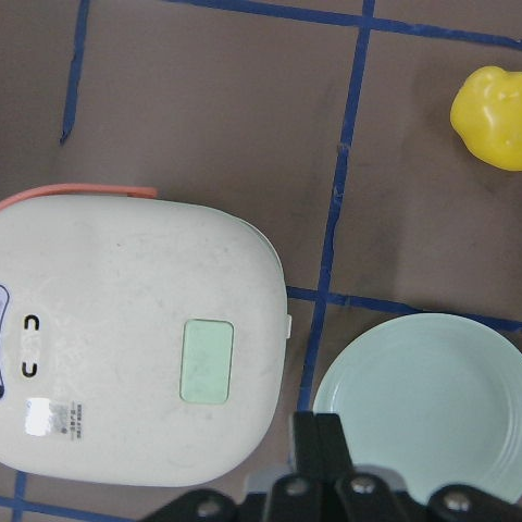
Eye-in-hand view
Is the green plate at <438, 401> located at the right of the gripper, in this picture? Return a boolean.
true

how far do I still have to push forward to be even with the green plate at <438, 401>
273 millimeters

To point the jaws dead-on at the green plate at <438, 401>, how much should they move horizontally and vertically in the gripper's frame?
right 128 millimeters; down 96 millimeters

